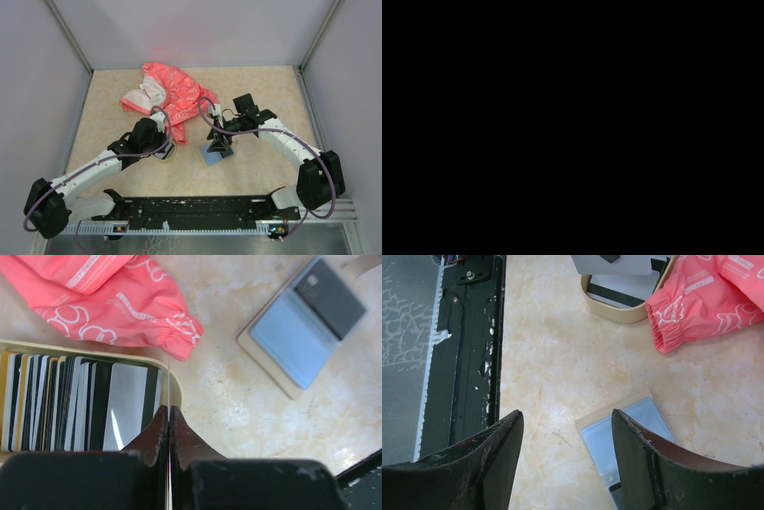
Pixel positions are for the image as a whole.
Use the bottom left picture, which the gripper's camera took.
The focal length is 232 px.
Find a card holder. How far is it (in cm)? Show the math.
Position in the image: (281, 344)
Opposite edges: (265, 370), (345, 281)
Size in pixels = sqrt((345 - 265)^2 + (370 - 281)^2) = 120 px
Real size: about 14.3 cm
Distance from the camera = focal length * real size / size in pixels = 232 * 14.3 / 120 = 27.6 cm
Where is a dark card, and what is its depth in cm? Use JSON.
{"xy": [329, 295], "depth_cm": 26.7}
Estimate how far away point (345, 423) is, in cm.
29.0
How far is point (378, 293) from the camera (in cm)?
29.3
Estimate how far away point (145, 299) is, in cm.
20.2
